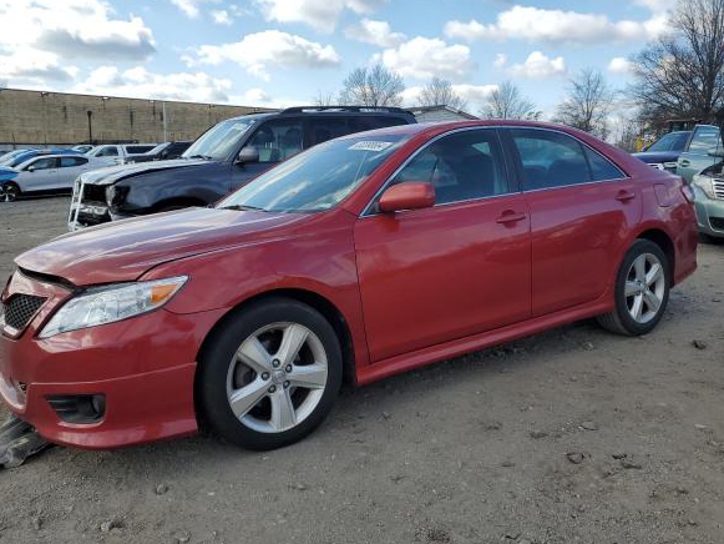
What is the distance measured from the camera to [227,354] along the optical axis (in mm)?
2892

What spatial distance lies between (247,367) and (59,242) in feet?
4.15

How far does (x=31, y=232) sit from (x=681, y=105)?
41.4 metres

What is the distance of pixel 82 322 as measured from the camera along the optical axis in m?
2.72

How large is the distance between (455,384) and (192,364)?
1752mm

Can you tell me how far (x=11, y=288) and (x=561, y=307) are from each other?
129 inches

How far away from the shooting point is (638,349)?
175 inches

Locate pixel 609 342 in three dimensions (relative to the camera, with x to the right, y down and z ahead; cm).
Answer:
(181, 51, 462)

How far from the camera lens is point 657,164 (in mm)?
13120

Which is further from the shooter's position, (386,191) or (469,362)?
(469,362)

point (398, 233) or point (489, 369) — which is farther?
point (489, 369)

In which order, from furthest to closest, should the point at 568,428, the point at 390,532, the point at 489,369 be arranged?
the point at 489,369 → the point at 568,428 → the point at 390,532

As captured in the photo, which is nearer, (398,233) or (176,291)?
(176,291)

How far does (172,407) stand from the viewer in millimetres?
2823

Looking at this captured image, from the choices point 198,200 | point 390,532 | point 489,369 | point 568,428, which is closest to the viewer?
point 390,532

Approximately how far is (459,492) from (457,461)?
271mm

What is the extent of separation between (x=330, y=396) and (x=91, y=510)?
3.96 feet

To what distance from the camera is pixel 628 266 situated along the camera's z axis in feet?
15.0

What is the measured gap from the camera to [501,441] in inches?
125

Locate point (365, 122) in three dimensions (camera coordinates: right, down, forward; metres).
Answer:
(0.05, -2.00, 8.53)

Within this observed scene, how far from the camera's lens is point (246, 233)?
3.13 meters

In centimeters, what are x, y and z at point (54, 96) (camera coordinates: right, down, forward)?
(-3412, -1940, 6988)

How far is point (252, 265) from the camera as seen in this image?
2988 millimetres
